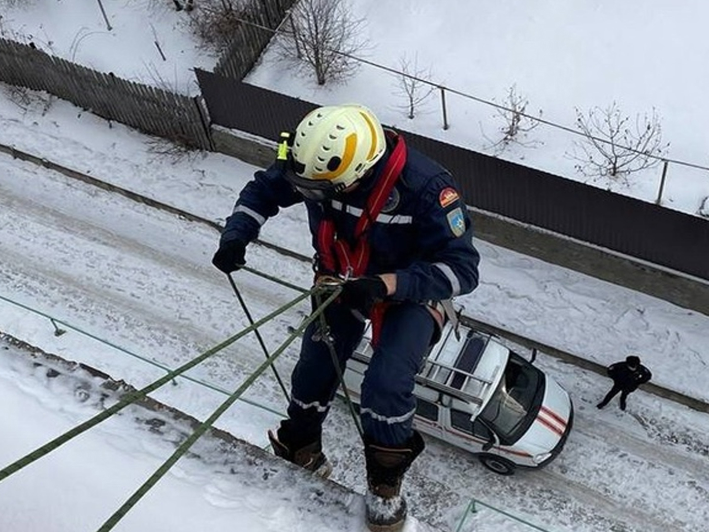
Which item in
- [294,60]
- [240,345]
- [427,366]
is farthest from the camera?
[294,60]

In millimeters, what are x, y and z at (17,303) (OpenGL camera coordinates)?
(-4490, -502, -12302)

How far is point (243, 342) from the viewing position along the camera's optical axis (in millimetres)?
12277

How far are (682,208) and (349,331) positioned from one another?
22.2ft

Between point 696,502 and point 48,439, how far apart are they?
830 centimetres

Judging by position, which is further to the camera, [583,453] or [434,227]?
[583,453]

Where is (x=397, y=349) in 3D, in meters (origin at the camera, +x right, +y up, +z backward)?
(0.31, -0.60, -6.47)

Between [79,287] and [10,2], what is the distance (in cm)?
650

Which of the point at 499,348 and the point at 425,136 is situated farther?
the point at 425,136

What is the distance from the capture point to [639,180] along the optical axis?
12548 mm

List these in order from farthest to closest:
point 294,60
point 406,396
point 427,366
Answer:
point 294,60, point 427,366, point 406,396

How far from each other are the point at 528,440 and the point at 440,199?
494 cm

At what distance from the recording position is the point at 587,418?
37.9 ft

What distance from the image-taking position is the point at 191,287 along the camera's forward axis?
13.1 meters

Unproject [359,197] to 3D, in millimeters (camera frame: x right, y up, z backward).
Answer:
(35, 500, -6625)

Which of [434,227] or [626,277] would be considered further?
[626,277]

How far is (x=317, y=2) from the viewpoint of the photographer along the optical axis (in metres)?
15.0

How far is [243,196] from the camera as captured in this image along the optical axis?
23.7 ft

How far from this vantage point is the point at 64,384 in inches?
222

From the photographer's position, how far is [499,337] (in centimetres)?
1236

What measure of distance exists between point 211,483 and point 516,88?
1004 cm

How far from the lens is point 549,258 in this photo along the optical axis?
12.9 m

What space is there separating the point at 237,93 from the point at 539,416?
21.6 feet
